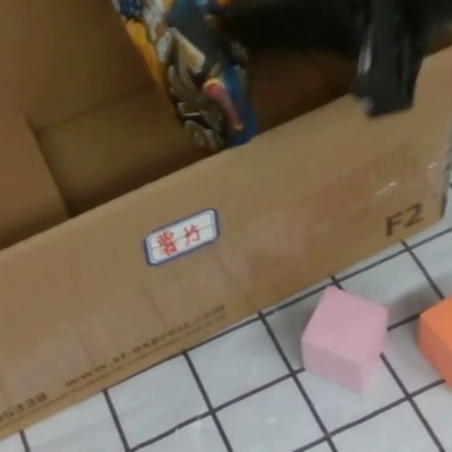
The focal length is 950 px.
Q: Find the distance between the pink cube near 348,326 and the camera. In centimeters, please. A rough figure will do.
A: Depth: 51 cm.
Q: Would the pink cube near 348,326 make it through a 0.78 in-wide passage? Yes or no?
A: No
